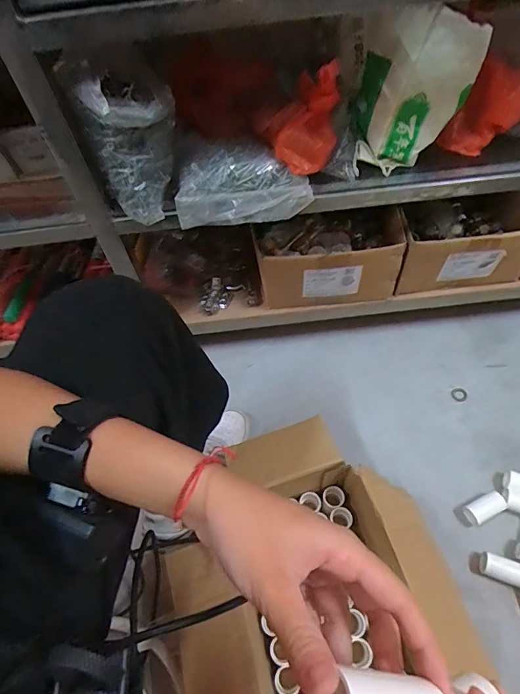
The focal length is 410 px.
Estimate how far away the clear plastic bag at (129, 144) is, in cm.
45.6
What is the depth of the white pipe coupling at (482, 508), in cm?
60.9
